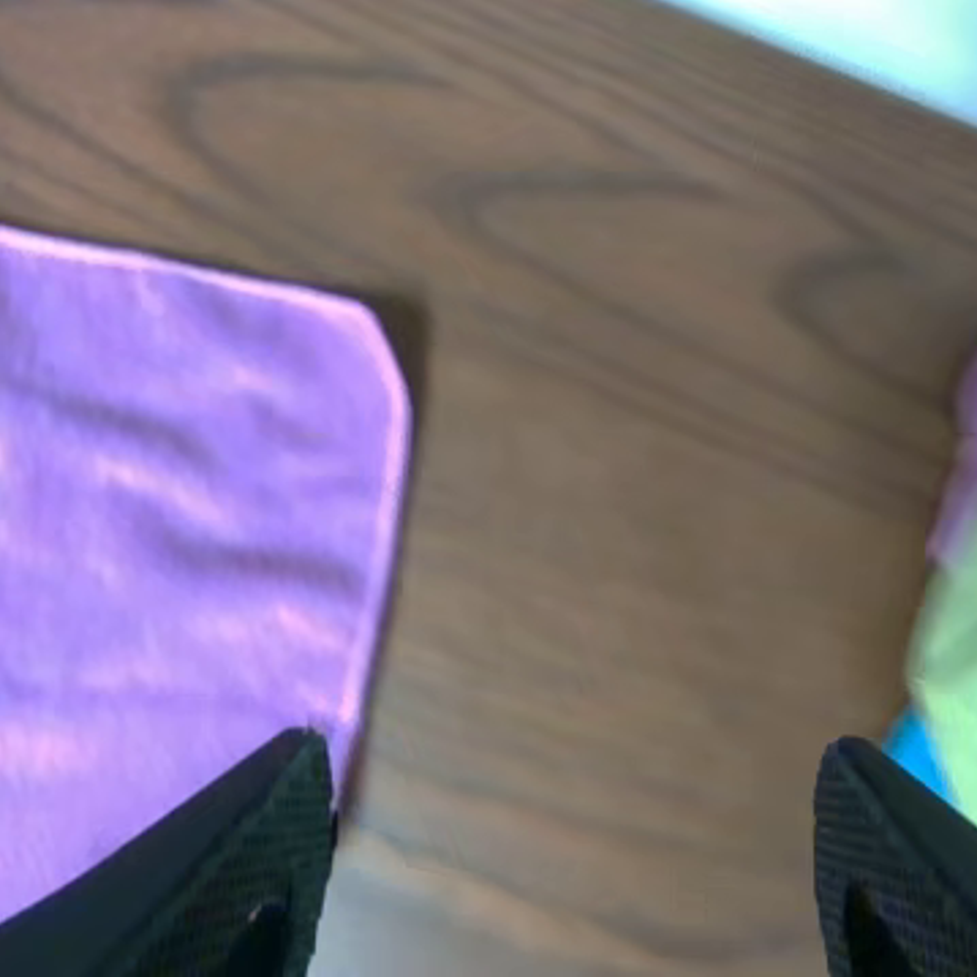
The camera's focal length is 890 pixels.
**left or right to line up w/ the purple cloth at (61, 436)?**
I'd say left.

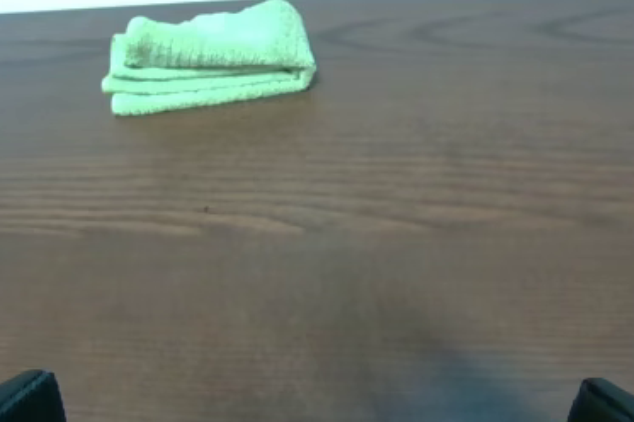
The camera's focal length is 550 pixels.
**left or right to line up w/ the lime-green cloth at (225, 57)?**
I'd say left.

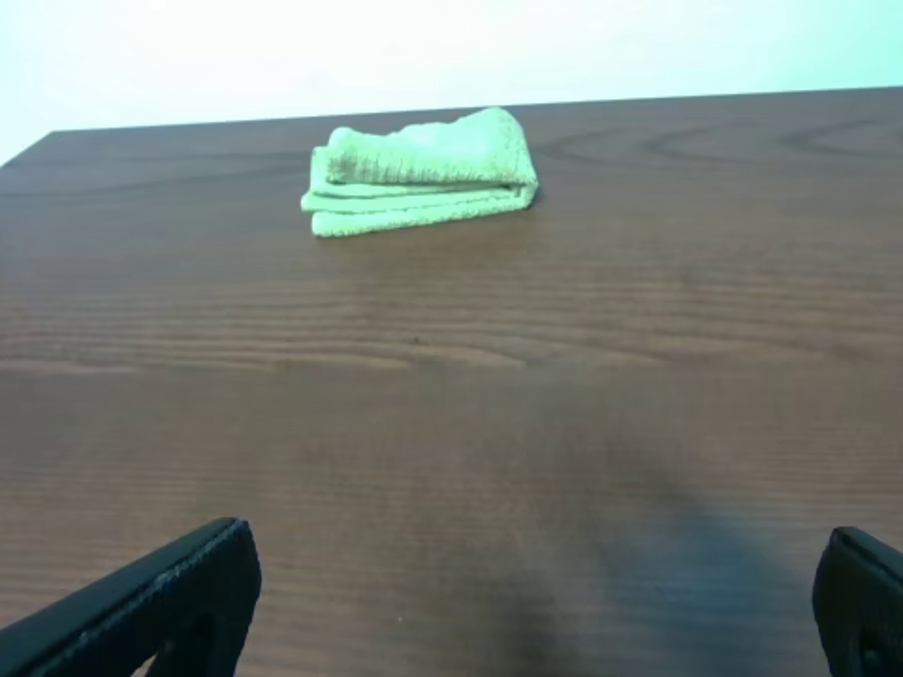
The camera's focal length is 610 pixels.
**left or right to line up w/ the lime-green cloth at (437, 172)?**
I'd say left.

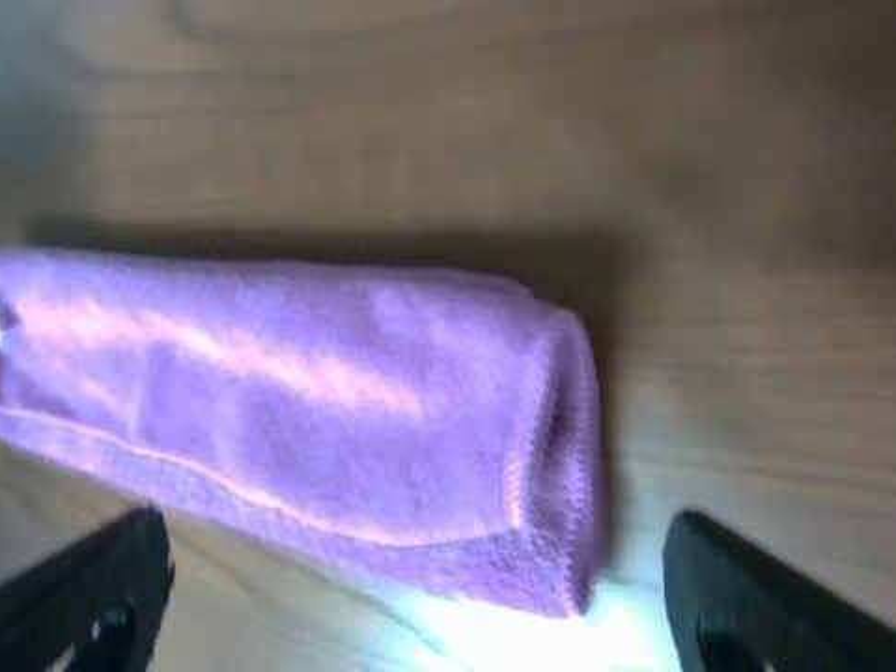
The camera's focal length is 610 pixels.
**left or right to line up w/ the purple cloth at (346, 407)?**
I'd say left.

